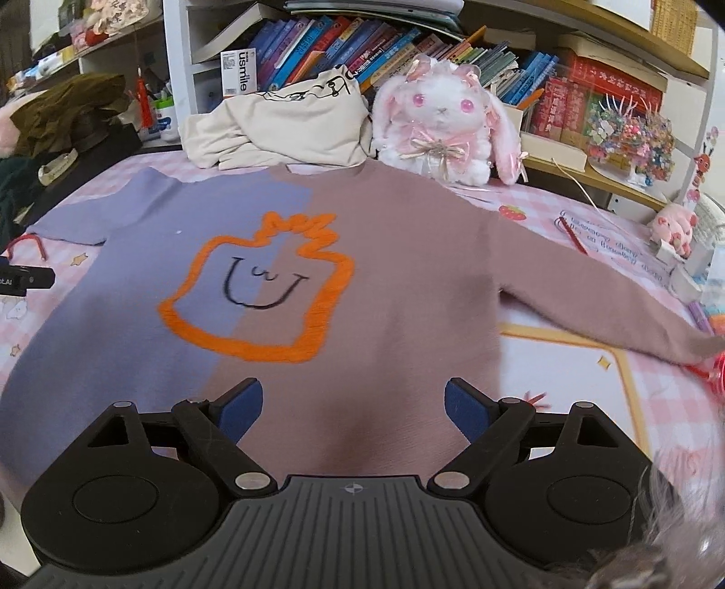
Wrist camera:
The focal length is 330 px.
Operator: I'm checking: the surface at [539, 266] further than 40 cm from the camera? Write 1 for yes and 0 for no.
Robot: 0
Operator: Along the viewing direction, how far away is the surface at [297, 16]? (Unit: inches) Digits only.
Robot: 17.2
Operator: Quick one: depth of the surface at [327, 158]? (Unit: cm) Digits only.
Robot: 46.0
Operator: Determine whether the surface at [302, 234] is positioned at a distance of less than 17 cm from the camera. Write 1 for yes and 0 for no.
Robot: 0
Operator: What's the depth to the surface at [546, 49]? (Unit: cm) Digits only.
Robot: 41.4
